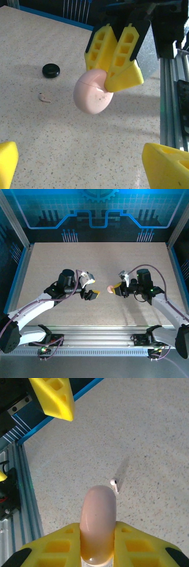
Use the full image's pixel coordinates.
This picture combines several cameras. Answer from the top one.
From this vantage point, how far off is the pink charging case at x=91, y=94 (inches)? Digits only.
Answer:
5.8
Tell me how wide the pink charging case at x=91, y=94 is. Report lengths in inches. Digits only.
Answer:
1.3
